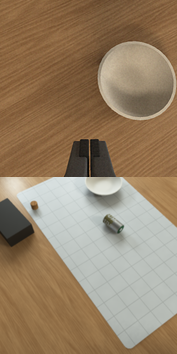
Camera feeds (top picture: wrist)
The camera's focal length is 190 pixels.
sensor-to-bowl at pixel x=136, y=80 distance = 23 cm
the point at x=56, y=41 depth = 23 cm
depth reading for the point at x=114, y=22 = 25 cm
